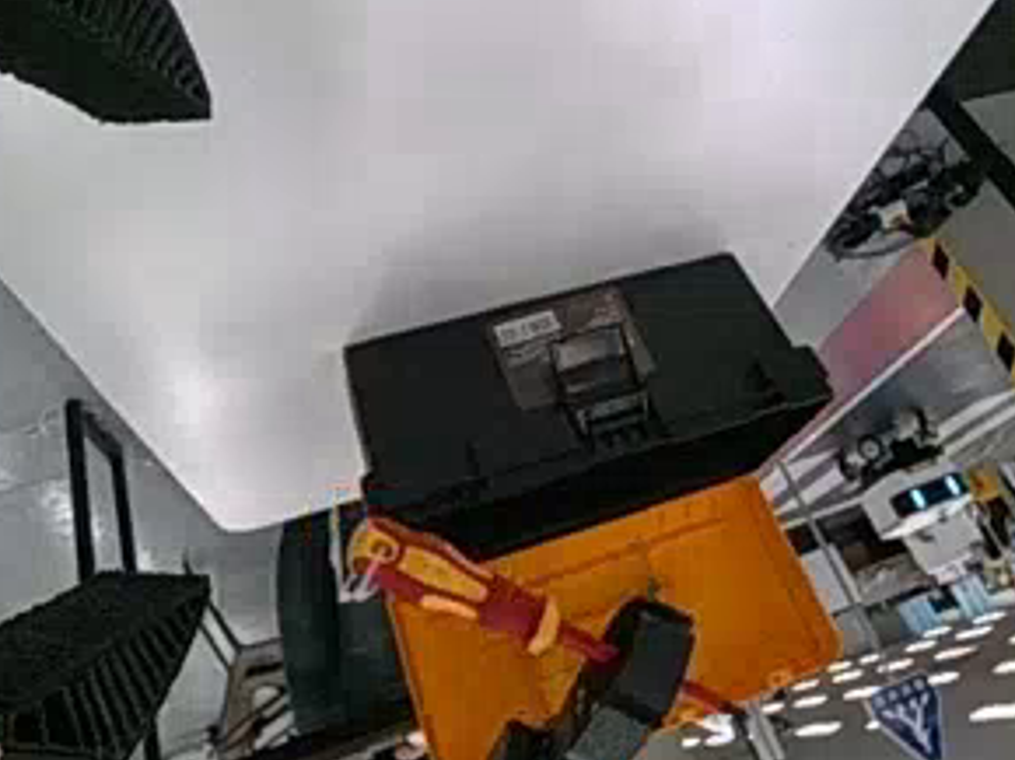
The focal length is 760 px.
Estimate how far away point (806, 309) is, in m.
2.932
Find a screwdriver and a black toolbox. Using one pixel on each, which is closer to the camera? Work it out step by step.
Screwdriver: pixel (404, 558), depth ≈ 33.1 cm
Black toolbox: pixel (558, 411), depth ≈ 53.5 cm
Comparison: 33.1 < 53.5
Answer: screwdriver
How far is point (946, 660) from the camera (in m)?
7.100
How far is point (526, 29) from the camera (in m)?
0.366
